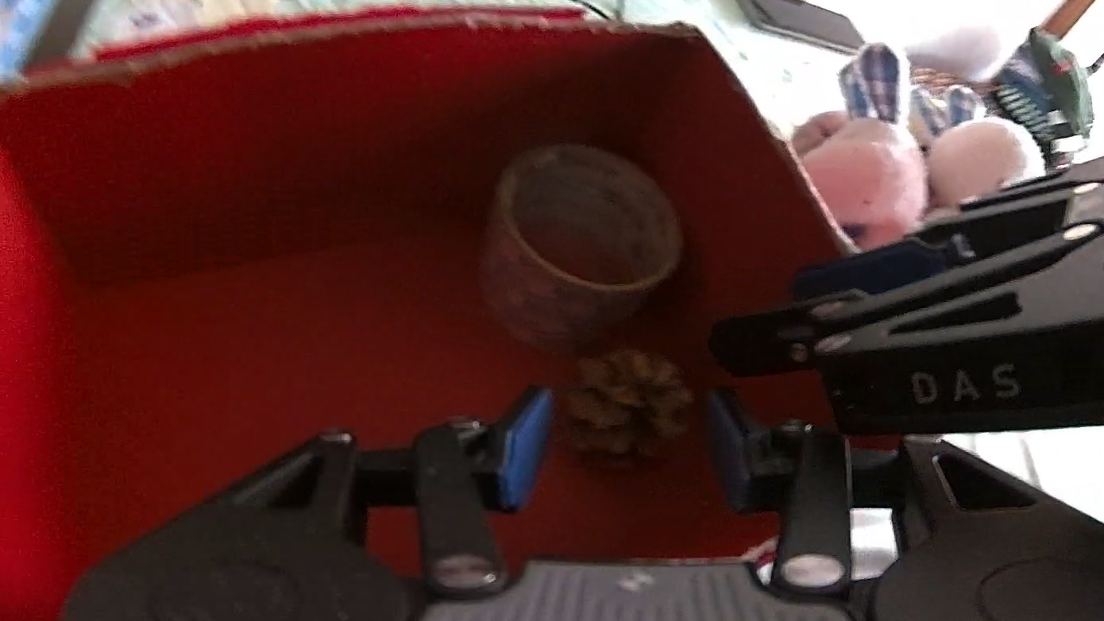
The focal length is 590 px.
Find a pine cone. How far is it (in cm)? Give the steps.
Pixel: (627, 403)
Edges: (566, 408), (693, 397)
Size in the image = √((693 − 566)² + (408 − 397)²) = 127 px
Physical size ≈ 5.3 cm
Distance from the camera = focal length × physical size ÷ size in the image = 590 × 5.3 ÷ 127 = 24.6 cm
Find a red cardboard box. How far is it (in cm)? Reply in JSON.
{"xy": [226, 171], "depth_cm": 18.7}
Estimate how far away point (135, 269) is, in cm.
19.6
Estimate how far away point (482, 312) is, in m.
0.271
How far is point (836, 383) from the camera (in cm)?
10.8
